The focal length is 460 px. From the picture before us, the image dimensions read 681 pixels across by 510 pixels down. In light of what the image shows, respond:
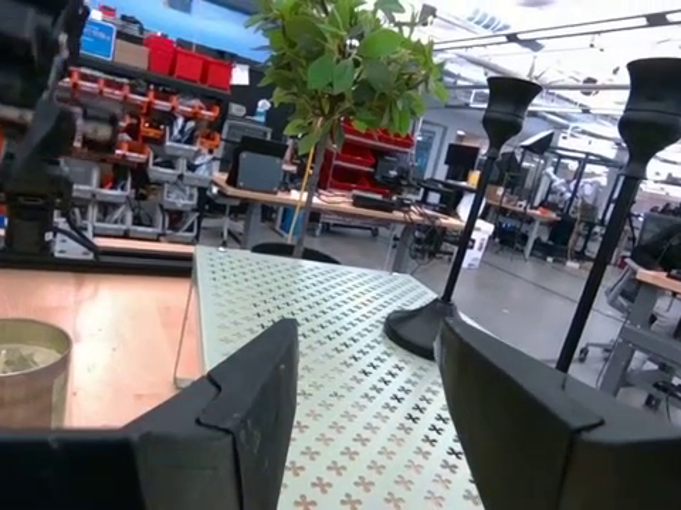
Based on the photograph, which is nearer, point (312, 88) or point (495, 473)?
point (495, 473)

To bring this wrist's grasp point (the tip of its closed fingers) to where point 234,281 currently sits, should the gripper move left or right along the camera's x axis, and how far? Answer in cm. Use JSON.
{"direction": "left", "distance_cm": 8.4}

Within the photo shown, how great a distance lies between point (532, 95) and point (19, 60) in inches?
16.64

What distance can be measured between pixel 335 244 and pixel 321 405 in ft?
14.170

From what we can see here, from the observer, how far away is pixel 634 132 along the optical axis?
0.199m

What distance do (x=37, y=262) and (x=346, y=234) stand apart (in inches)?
178.83

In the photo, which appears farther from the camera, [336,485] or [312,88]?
[312,88]

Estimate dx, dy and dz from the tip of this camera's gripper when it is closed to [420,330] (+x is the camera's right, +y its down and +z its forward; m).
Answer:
(0.046, 0.030, 0.192)

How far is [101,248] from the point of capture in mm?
682

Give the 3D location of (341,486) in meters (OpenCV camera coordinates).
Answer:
(0.000, 0.079, 0.156)

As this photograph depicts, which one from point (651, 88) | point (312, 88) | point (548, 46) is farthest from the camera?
point (548, 46)

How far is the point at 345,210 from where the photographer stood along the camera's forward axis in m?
2.630

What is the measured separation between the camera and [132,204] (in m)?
2.269

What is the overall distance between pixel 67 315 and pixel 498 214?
5.747 meters

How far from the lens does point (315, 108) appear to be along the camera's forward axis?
55.6 centimetres

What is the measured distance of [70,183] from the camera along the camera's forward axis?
603 mm

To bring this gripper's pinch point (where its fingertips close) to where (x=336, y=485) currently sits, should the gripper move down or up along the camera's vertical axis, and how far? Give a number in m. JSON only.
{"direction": "down", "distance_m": 0.059}

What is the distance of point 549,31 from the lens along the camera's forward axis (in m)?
4.349

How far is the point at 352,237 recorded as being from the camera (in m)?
5.039

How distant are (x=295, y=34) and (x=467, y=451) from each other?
1.642 ft

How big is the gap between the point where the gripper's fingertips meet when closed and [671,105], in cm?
16.9

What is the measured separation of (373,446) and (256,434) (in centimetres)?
12.8

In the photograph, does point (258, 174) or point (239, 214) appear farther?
point (239, 214)

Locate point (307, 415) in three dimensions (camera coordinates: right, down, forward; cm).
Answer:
(-1.4, 6.7, 19.1)

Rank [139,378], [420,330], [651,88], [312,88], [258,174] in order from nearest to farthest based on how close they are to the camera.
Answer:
[651,88] → [420,330] → [139,378] → [312,88] → [258,174]

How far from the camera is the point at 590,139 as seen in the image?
16.658ft

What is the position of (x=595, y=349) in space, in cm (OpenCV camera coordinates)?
(200.3, 74.4, 367.5)
